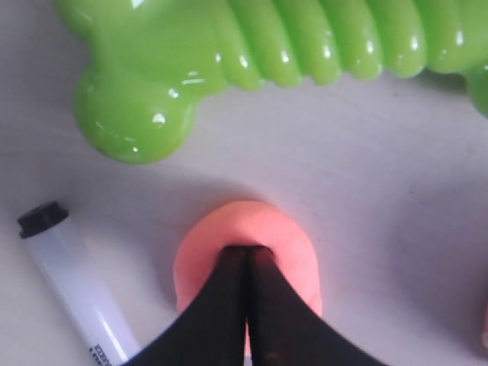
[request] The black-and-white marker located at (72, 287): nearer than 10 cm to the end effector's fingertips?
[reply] yep
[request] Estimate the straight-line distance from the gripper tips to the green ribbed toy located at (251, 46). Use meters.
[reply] around 0.070 m
